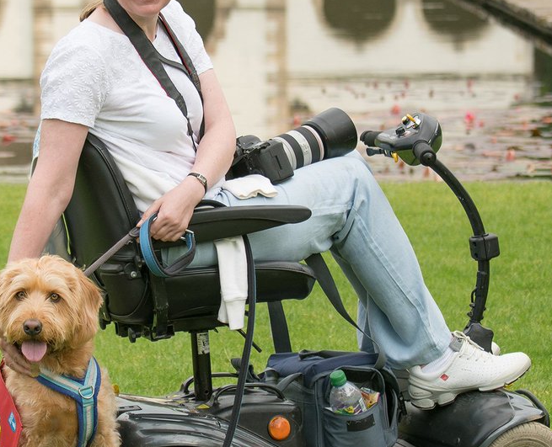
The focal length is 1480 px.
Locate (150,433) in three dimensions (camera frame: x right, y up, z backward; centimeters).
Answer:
(-36, -60, -422)

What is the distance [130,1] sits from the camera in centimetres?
421

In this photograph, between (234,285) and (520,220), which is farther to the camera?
(520,220)

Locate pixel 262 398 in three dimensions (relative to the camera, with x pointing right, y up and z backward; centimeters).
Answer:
(-4, -52, -440)

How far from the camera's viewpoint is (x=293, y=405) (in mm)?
4384

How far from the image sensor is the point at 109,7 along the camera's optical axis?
13.9ft

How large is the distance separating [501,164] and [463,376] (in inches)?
235

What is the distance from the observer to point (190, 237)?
4.07 m

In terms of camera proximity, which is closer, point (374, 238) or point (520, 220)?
point (374, 238)

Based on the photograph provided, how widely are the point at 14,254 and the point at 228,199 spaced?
62 centimetres

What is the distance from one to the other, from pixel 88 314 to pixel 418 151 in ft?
3.70

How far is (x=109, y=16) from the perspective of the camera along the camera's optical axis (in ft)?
13.9

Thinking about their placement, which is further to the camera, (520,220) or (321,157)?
(520,220)

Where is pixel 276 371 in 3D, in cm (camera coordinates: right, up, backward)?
(0, -46, -458)

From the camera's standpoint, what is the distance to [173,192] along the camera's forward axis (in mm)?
4061

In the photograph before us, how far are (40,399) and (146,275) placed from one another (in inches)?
17.9

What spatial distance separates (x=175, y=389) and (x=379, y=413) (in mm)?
1423

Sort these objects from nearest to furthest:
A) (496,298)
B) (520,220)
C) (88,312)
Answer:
(88,312)
(496,298)
(520,220)

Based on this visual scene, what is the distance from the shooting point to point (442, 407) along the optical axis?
14.9 ft

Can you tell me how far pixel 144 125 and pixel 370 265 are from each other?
764mm

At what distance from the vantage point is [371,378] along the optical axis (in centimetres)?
442

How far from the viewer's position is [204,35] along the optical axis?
17819mm

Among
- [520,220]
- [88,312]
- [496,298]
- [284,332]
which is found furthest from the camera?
[520,220]
